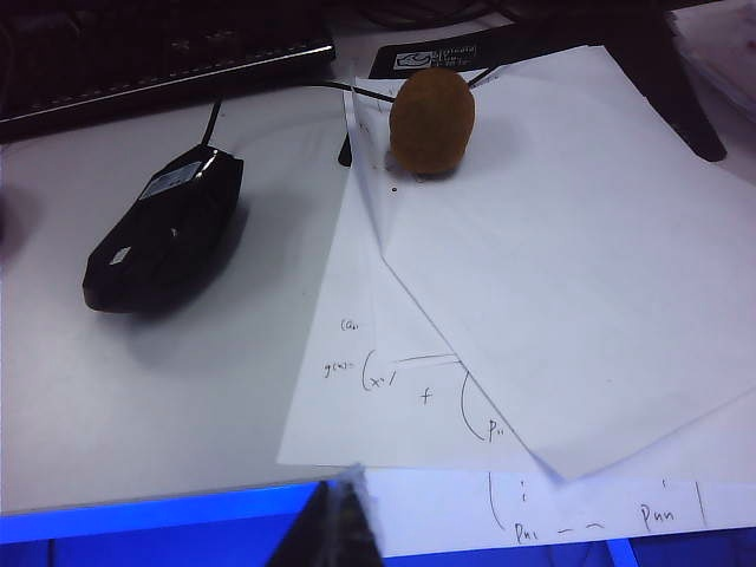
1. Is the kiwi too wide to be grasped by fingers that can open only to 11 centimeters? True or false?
False
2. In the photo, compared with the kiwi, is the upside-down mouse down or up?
down
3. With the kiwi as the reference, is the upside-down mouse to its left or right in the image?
left
